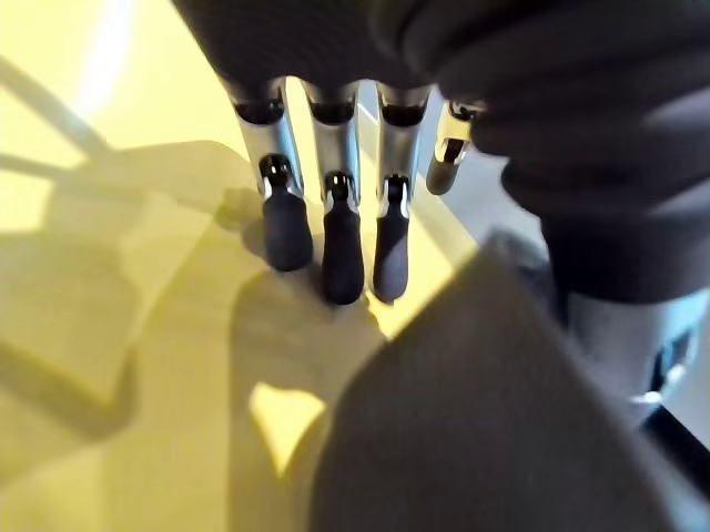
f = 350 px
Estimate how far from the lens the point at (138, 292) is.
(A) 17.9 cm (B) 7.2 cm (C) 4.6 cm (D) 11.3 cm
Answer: B
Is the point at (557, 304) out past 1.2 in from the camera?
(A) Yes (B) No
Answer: A
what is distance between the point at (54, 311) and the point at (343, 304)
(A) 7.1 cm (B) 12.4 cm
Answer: A
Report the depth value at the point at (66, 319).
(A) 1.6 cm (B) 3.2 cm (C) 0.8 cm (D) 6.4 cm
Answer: D
